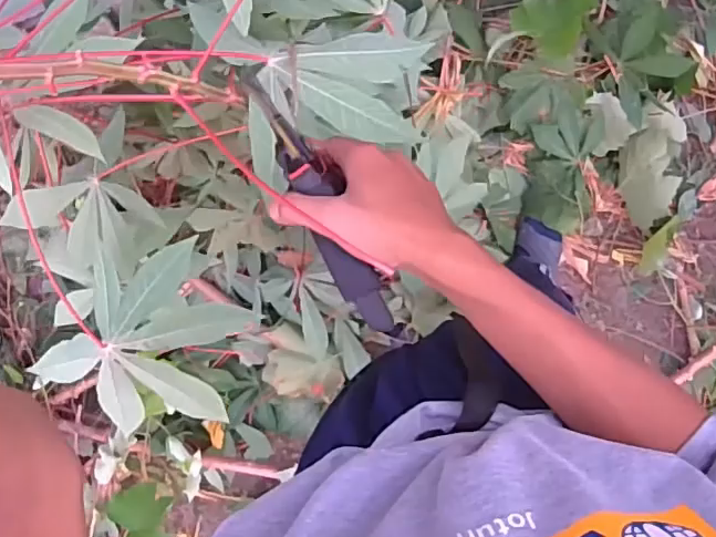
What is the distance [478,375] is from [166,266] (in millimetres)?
341

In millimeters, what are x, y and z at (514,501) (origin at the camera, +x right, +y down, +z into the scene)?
(70, 104, 286)

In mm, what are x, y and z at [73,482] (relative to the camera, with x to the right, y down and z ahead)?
(-106, 82, 233)

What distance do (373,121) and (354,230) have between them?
0.15 meters

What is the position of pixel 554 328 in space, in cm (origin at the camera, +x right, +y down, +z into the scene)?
(11.6, 3.5, 39.0)

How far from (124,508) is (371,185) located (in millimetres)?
1201

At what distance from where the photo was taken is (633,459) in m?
0.32

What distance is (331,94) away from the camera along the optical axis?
1.766 ft

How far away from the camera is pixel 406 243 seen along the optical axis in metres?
0.41

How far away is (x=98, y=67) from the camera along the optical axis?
0.38m

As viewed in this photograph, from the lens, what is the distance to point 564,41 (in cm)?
127.1

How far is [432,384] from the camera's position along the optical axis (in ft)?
1.70

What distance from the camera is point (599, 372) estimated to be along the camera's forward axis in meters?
0.38

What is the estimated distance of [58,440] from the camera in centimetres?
23.3

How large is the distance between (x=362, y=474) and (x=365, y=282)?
0.395 ft

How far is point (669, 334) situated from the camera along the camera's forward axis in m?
1.37
